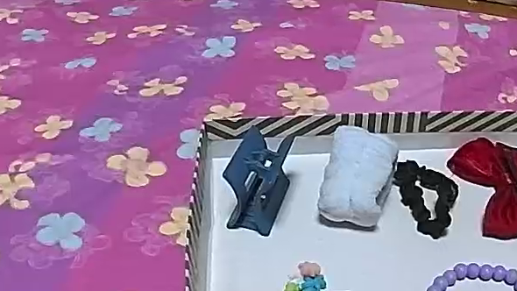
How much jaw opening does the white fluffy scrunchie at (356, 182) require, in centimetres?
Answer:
4.7
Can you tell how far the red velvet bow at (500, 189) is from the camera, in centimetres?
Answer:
36.4
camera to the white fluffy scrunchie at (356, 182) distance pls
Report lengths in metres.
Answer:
0.348
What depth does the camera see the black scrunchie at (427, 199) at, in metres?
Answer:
0.381
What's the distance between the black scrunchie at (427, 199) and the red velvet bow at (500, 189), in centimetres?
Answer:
5.7
